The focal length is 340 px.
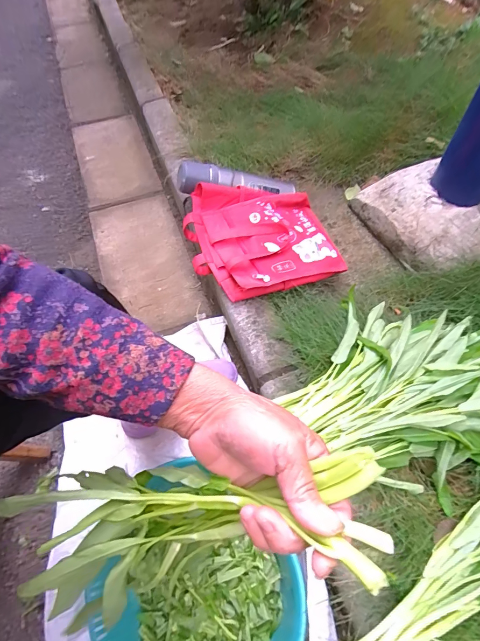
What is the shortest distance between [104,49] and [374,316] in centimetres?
192.0

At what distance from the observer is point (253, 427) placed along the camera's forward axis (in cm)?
21.0

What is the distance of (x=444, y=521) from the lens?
0.475 m

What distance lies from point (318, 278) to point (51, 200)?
36.18 inches

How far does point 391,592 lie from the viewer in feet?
1.396

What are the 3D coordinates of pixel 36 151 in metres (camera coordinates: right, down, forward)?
(-0.744, -0.618, 1.263)

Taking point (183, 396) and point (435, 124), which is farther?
point (435, 124)

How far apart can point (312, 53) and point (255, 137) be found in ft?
1.719

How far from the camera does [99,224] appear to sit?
1029 millimetres

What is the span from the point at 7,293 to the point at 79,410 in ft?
0.298

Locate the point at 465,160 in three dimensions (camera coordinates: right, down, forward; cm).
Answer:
(47.4, -33.6, 72.6)

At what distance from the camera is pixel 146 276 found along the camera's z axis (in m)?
0.911

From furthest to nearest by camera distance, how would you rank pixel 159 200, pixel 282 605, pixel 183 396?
pixel 159 200, pixel 282 605, pixel 183 396

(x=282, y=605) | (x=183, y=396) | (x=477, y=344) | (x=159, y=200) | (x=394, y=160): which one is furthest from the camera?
(x=159, y=200)

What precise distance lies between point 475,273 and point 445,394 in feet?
0.961

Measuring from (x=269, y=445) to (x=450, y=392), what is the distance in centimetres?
43.1

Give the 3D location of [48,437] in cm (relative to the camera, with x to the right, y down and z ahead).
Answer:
(-38.9, 23.7, 70.0)

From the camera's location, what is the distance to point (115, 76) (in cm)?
155.5

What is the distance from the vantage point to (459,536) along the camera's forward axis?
45.0cm

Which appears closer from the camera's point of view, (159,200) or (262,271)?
(262,271)

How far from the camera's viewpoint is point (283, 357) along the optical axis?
0.614 metres

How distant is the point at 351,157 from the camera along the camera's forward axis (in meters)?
0.935

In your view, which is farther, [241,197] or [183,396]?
[241,197]
